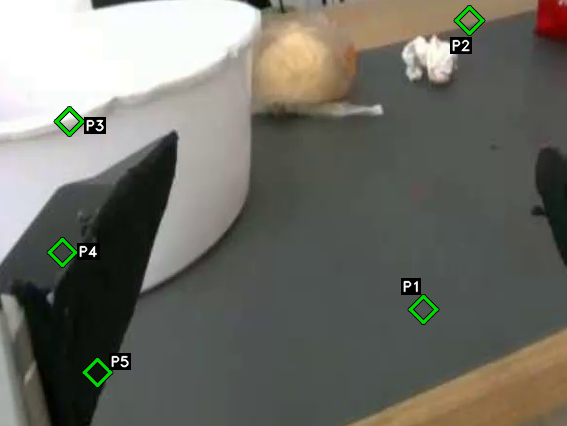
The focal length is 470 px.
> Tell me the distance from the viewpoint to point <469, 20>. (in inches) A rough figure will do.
23
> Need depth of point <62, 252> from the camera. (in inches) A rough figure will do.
3
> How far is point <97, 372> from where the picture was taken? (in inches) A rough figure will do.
4
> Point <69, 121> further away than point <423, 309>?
No
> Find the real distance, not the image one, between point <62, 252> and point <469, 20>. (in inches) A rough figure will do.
24
